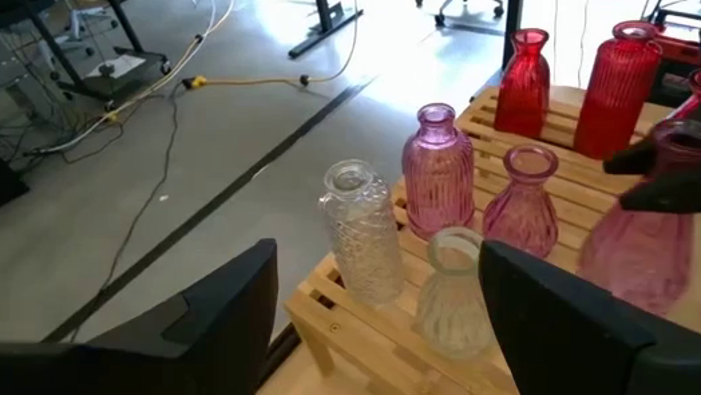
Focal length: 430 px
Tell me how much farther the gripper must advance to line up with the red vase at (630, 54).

12 inches.

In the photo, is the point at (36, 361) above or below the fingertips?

Below.

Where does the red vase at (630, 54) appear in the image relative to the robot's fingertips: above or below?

Above.

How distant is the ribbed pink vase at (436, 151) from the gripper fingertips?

10 inches.

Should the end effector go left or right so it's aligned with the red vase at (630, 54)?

Right.

